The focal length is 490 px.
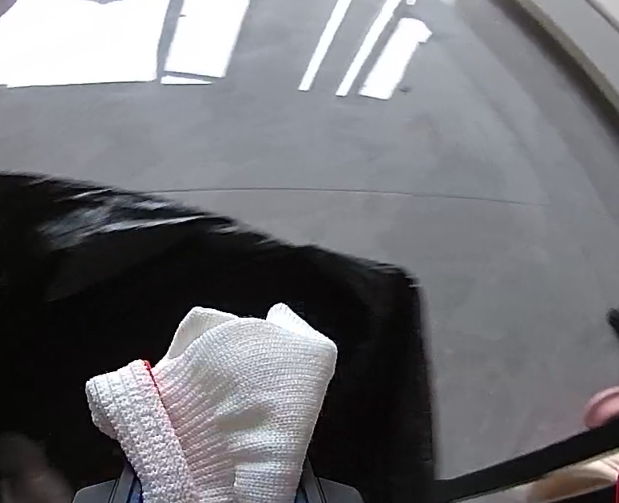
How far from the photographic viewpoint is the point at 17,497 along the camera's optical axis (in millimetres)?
314

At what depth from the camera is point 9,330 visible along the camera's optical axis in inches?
11.63

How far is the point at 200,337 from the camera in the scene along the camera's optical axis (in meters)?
0.102

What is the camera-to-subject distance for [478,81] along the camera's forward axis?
4.264ft

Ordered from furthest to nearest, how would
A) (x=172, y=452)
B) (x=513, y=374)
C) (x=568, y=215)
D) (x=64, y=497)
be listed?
(x=568, y=215), (x=513, y=374), (x=64, y=497), (x=172, y=452)

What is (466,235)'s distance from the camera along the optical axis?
0.828m

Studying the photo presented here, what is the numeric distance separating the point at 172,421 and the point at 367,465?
279mm

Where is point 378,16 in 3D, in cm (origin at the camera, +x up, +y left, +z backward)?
(67.7, -22.1, -130.2)

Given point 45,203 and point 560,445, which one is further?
point 560,445

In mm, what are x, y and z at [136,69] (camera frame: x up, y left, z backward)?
(315, 273, -757)

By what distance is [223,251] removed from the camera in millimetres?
329

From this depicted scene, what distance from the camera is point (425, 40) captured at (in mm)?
1324

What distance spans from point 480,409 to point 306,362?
0.610 metres

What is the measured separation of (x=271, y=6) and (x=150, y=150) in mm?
636

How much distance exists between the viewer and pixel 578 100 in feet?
5.672

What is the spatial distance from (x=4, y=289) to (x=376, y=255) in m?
0.515

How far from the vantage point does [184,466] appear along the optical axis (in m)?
0.084

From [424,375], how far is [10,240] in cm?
29.9

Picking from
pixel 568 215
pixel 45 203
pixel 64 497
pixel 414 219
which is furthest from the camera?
pixel 568 215

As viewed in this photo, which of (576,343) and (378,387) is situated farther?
(576,343)

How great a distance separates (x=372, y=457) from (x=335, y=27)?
3.481 feet

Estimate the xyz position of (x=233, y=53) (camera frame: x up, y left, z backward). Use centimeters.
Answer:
(38.3, 12.8, -88.6)

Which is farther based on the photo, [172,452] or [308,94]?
[308,94]
